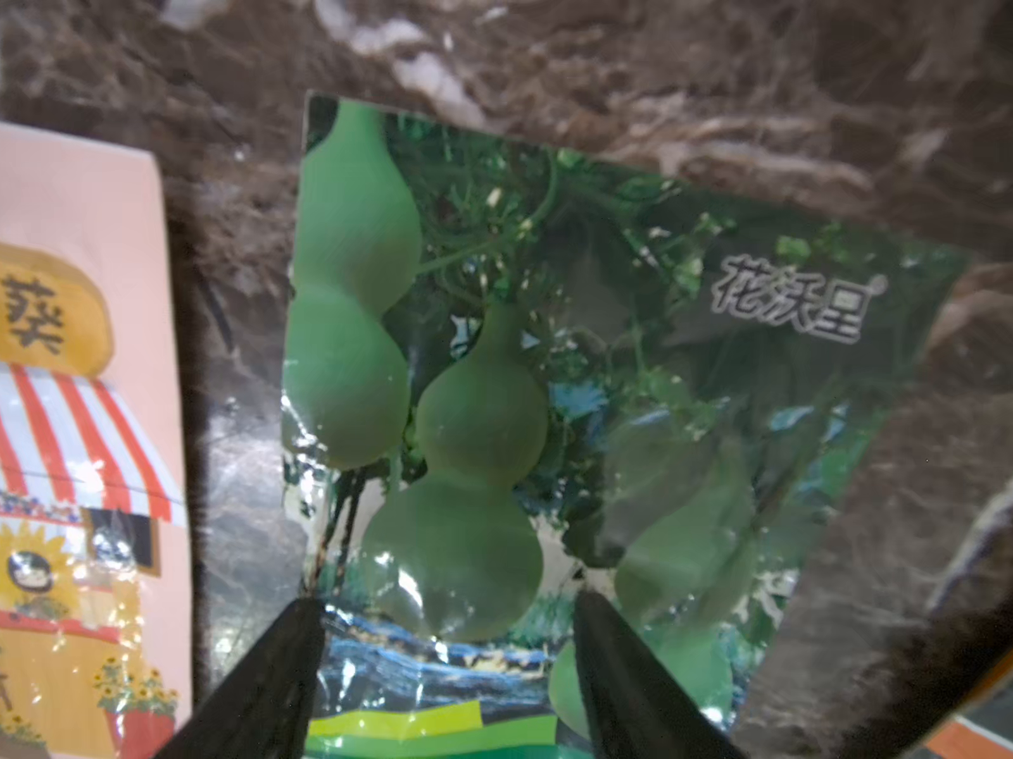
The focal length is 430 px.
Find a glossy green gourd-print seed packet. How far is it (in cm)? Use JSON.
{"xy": [497, 394], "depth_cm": 8.2}
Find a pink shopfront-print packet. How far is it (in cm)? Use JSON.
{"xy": [4, 461], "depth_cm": 9.3}
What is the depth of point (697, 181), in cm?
7.2
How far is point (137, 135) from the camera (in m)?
0.076
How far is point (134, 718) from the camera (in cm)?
11.6
